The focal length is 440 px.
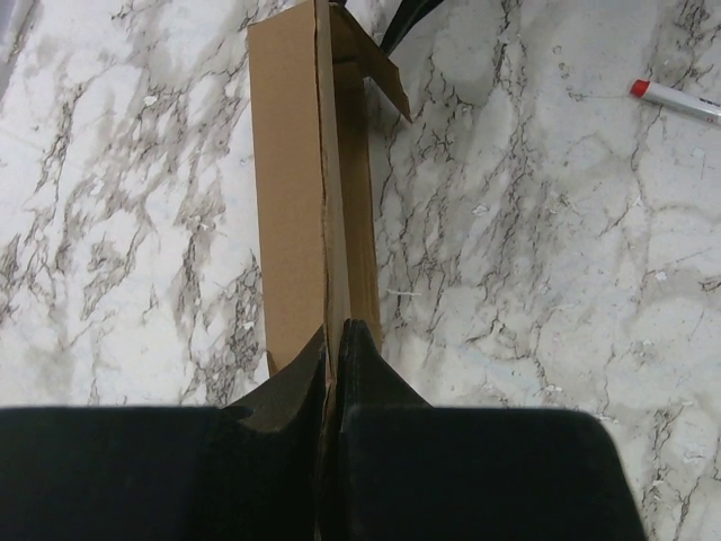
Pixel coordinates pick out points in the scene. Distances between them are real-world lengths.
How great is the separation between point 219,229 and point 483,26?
0.808 ft

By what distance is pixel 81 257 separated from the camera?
0.372 m

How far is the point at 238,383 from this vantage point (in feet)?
1.116

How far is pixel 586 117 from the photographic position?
11.64 inches

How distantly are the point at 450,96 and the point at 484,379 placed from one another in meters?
0.201

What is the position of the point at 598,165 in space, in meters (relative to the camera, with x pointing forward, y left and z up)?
(0.294, -0.157, 0.075)

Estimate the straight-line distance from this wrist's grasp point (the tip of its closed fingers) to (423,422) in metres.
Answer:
0.117

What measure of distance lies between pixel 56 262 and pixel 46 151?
98 mm

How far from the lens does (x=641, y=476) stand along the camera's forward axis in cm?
28.4

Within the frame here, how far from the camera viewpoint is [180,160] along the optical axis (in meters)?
0.355

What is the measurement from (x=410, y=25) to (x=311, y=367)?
221 millimetres

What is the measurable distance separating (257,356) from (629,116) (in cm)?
31.1

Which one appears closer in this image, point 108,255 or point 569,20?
point 569,20

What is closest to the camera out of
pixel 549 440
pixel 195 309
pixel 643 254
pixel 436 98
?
pixel 549 440

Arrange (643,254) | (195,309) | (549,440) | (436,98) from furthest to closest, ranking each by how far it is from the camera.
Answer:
(195,309), (436,98), (643,254), (549,440)

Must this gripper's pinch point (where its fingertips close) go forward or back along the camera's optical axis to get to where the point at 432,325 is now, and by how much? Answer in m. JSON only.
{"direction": "forward", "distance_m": 0.163}

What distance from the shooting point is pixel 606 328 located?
290mm

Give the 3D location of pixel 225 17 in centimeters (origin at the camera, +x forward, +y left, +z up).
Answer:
(35.1, 11.1, 20.8)

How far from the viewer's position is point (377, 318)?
1.040ft

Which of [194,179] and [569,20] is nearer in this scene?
[569,20]

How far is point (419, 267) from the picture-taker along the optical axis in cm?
31.5

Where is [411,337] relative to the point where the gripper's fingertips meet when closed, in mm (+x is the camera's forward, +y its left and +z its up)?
(166, -41, -25)

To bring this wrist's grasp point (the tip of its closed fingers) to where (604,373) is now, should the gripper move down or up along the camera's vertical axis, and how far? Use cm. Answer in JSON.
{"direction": "down", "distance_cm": 4.6}

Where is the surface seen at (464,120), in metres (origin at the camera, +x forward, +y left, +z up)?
(0.312, -0.071, 0.111)

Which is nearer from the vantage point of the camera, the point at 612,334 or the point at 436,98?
the point at 612,334

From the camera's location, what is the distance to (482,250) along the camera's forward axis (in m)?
0.307

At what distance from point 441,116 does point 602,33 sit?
119mm
